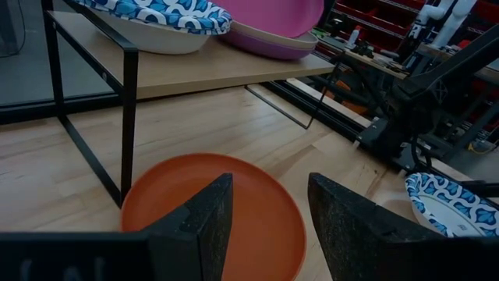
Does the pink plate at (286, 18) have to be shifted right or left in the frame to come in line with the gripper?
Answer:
left
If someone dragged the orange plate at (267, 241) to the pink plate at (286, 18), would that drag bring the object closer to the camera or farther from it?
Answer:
farther
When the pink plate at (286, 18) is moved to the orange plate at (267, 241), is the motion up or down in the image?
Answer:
down
